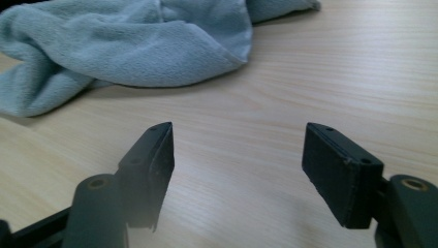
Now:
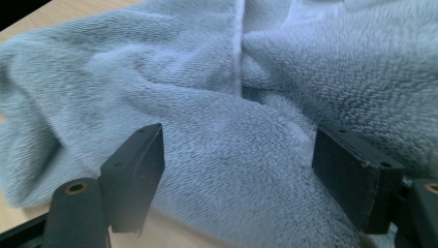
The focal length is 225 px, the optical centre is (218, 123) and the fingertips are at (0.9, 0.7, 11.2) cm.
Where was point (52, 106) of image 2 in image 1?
[47, 40]
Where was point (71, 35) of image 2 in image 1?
[52, 9]
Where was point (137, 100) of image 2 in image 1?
[103, 31]
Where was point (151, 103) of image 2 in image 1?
[111, 31]
